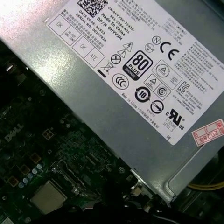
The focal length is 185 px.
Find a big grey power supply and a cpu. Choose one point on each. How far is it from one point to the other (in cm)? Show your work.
Big grey power supply: at (145, 79), depth ≈ 8.2 cm
Cpu: at (48, 197), depth ≈ 21.2 cm
Offset across the image ≈ 13.7 cm
Depth offset = 21.2 - 8.2 = 13.0 cm
Straight-line distance = sqrt(offset across the image^2 + depth offset^2) = sqrt(13.7^2 + 13.0^2) = 18.9 cm
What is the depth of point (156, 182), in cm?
8.0
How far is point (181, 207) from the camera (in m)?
0.227
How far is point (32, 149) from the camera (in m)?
0.219
